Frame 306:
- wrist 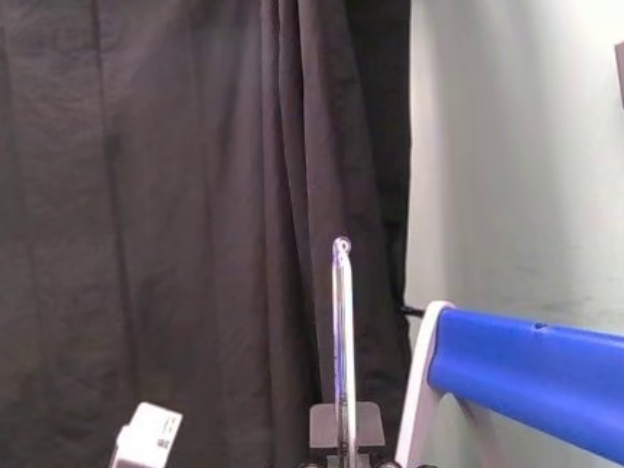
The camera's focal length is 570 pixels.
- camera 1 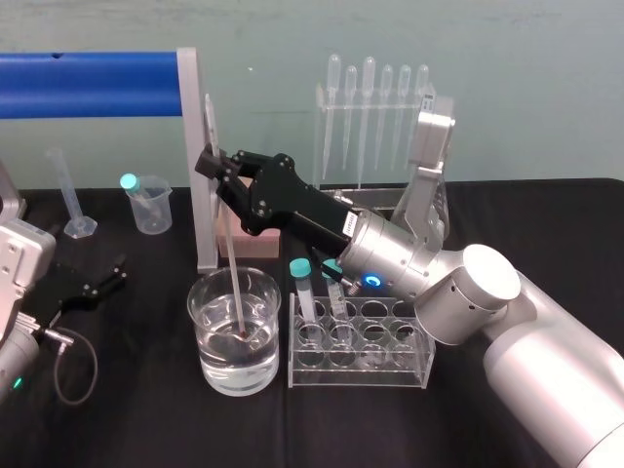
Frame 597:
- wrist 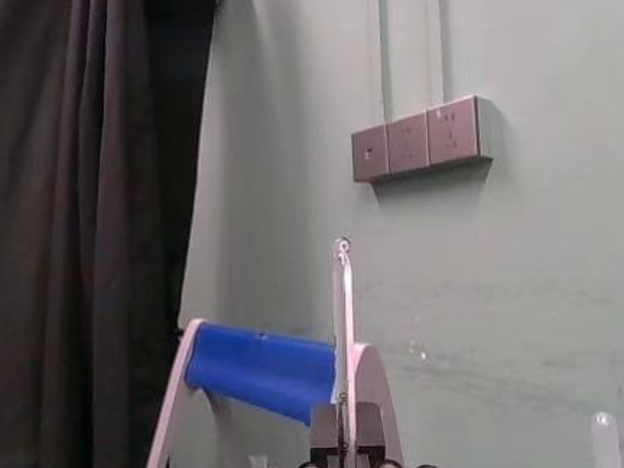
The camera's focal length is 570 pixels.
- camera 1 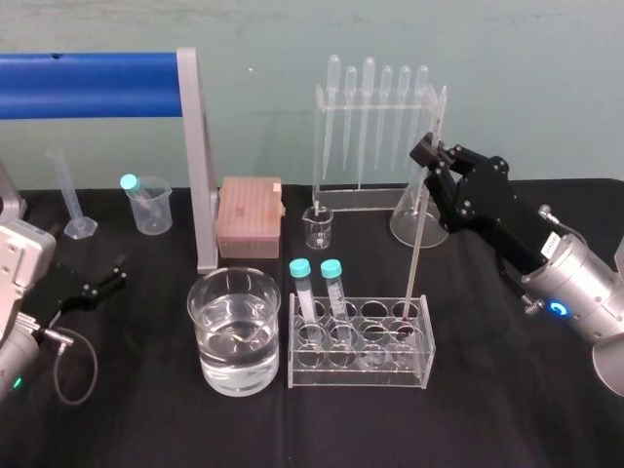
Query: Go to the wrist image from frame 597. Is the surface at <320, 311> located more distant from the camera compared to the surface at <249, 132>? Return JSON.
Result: {"value": false}
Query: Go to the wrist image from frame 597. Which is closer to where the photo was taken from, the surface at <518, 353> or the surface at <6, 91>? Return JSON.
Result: {"value": "surface at <518, 353>"}
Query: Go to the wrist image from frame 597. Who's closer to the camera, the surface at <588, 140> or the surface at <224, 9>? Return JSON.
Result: {"value": "surface at <588, 140>"}
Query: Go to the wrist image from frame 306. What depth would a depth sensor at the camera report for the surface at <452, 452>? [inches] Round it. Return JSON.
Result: {"value_in": 48}
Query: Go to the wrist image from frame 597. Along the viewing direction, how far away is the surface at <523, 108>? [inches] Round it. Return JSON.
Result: {"value_in": 30}
